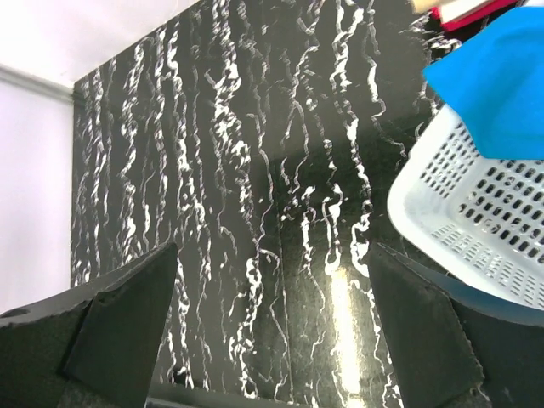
Q1. Can you see if the basket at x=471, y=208 is left of the fingertips? (Y/N)
A1. N

Q2. Tell me the distance from the camera to the blue cloth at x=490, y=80.
A2. 10.7 inches

Q3. What depth does the camera see the basket at?
A3. 14.2 inches

